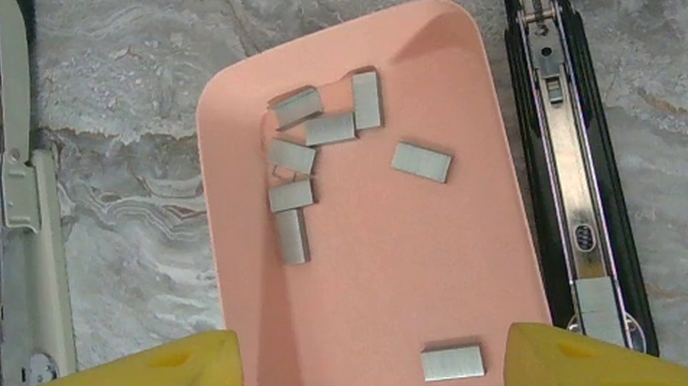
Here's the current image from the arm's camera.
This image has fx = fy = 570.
Measured at the fingertips, my distance to the shallow pink tray seen at (421, 263) is 0.159 meters.
